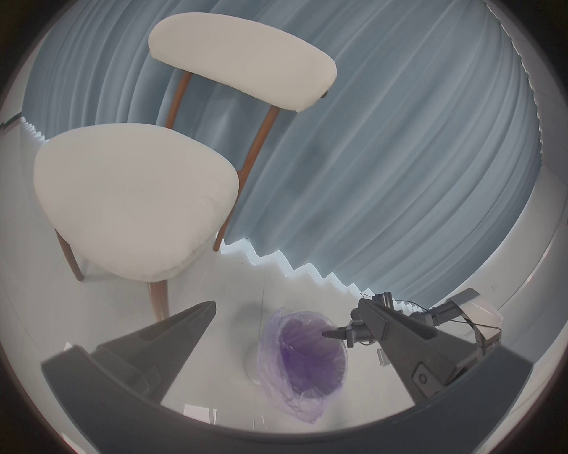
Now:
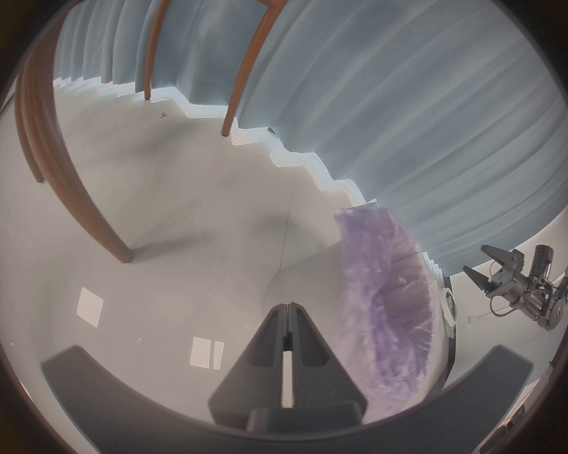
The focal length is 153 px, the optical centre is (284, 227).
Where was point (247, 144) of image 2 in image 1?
[231, 253]
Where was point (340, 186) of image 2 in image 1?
[302, 270]
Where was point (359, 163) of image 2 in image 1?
[311, 255]
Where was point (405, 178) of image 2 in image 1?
[349, 256]
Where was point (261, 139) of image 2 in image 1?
[241, 248]
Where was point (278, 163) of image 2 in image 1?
[253, 262]
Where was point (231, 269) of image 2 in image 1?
[230, 343]
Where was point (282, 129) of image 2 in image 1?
[253, 241]
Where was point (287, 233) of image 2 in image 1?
[262, 316]
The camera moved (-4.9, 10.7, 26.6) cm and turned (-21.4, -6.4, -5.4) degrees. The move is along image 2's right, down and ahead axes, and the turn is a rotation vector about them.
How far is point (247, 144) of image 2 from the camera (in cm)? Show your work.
Same point in image 1: (231, 253)
Lens distortion: too large to triangulate
Estimated depth ~ 45.6 cm
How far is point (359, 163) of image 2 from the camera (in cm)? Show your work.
Same point in image 1: (311, 255)
Lens distortion: too large to triangulate
Estimated depth ~ 51.6 cm
